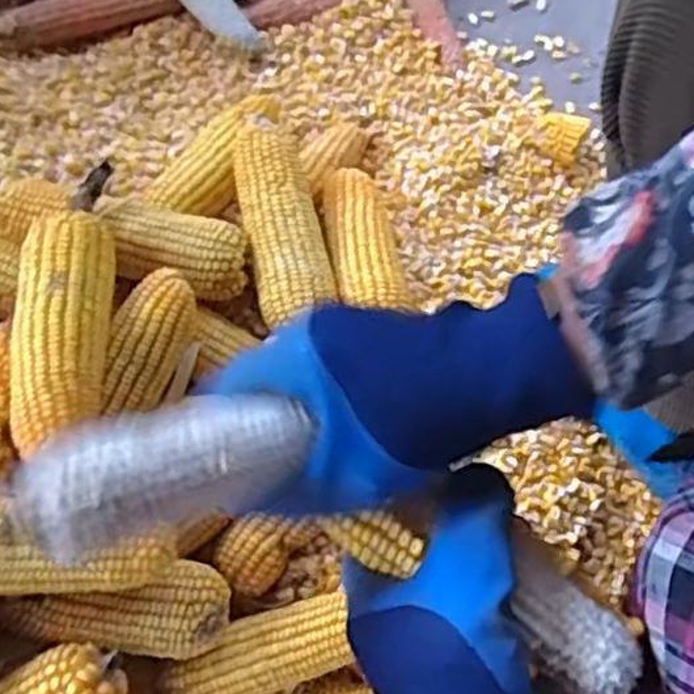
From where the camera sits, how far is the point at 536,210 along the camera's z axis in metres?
0.82

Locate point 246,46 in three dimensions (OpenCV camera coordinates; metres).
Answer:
(-0.098, -0.303, 0.869)

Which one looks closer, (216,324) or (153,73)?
(216,324)

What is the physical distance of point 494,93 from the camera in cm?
86.2

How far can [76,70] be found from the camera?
86.2 cm

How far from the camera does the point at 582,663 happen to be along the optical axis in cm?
32.7

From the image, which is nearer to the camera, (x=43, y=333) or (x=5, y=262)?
(x=43, y=333)

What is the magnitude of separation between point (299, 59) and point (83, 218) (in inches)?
13.97

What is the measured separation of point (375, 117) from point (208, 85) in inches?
6.65

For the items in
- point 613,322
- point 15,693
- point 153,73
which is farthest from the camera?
point 153,73

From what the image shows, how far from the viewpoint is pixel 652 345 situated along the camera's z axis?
0.32 m

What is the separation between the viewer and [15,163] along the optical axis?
0.74 m

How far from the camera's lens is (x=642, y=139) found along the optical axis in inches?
16.53

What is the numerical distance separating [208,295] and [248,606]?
0.24 m

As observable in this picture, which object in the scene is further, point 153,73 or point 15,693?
point 153,73

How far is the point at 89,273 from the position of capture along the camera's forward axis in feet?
1.98

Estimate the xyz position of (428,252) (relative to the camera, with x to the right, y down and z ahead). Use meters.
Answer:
(0.074, -0.085, 0.749)

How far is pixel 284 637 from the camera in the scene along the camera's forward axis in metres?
0.60

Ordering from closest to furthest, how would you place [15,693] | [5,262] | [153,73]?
[15,693], [5,262], [153,73]

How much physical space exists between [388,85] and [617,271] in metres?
0.60

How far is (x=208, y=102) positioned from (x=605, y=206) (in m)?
0.58

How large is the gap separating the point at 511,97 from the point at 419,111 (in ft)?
0.33

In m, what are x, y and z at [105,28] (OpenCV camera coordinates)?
(-0.241, -0.323, 0.889)
